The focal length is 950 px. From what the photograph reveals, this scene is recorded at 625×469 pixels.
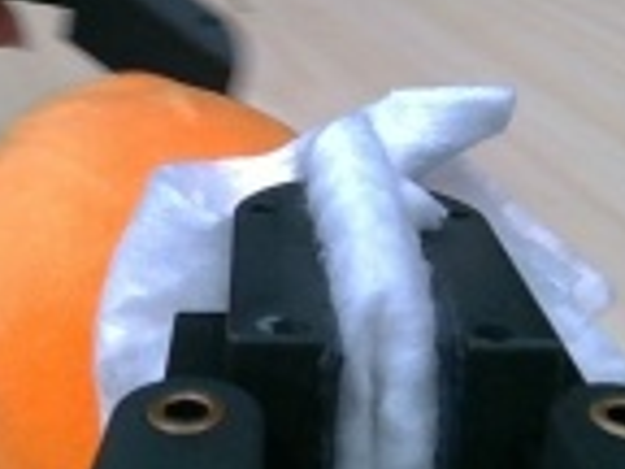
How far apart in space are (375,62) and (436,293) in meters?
0.292

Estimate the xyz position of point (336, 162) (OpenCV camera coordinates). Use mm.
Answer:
(2, -7, 92)

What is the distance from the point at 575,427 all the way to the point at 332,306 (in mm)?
23

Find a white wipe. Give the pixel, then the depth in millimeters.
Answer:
(379, 241), 85 millimeters

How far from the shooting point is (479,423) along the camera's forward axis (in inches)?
2.96

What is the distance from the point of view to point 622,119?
1.095ft

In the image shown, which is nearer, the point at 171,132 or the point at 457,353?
the point at 457,353

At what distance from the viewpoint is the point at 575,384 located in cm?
7.6

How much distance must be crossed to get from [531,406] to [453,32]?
322 millimetres

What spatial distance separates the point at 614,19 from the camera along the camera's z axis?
1.251ft

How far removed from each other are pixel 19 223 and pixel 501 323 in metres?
0.068

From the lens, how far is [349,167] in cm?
9.1

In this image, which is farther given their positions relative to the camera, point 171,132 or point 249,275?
point 171,132

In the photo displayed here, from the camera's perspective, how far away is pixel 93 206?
0.400ft

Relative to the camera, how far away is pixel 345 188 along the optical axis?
0.292ft

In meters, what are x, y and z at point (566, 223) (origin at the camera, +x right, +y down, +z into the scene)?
(0.078, -0.004, 0.296)

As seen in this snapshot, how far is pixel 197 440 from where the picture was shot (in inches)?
2.56

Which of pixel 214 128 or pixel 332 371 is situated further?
pixel 214 128
